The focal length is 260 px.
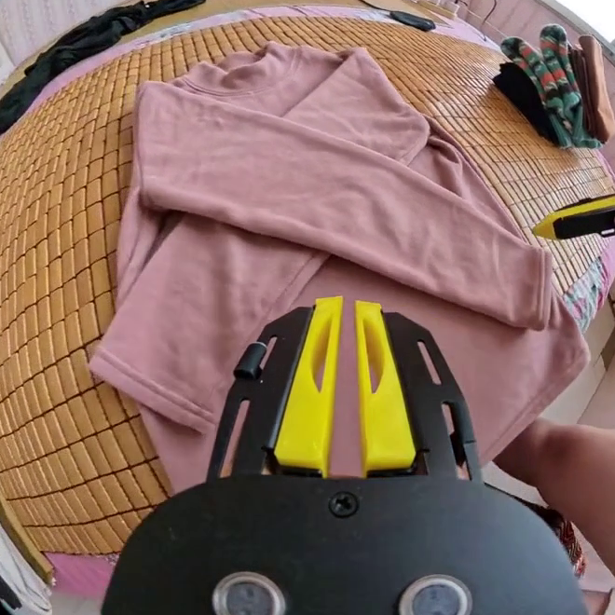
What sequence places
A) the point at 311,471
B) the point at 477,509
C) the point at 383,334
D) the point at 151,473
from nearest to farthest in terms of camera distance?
the point at 477,509 → the point at 311,471 → the point at 383,334 → the point at 151,473

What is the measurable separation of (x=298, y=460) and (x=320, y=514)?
0.059 ft

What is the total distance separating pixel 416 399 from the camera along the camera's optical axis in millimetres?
72

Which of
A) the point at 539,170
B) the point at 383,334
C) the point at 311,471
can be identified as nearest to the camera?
the point at 311,471

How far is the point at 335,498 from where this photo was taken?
48 millimetres

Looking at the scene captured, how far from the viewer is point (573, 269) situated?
9.88 inches

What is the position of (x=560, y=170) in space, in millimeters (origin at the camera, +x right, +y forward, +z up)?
(491, 310, 279)

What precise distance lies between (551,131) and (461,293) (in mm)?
542

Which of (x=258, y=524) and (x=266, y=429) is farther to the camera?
(x=266, y=429)

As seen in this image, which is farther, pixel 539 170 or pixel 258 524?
pixel 539 170

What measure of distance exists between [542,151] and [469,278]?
441 mm

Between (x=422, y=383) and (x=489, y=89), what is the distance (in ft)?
2.200

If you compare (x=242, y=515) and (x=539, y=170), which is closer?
(x=242, y=515)

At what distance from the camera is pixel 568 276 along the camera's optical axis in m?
0.244

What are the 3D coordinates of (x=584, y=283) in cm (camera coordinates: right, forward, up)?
(42.1, 25.0, 3.4)

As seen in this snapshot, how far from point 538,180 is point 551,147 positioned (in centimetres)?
19.1

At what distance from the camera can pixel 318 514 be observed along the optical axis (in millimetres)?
45

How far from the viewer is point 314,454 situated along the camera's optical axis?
0.062 m

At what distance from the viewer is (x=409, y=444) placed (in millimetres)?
61

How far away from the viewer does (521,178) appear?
0.924ft

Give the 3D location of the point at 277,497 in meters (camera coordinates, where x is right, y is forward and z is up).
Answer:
(-0.008, 0.049, -0.041)

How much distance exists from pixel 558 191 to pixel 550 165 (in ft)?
0.232

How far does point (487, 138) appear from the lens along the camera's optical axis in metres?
0.298
